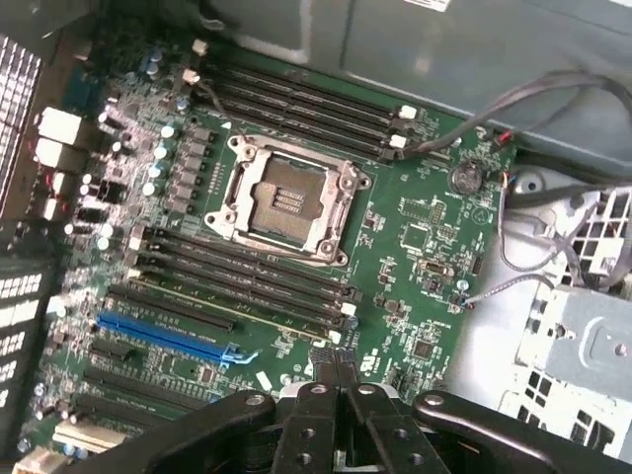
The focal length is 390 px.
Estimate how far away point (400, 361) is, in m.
0.276
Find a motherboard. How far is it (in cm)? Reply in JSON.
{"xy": [249, 219], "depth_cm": 26.8}
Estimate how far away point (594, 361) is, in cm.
19.5
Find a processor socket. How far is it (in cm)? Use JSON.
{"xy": [288, 197], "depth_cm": 27.0}
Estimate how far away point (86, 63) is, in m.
0.259
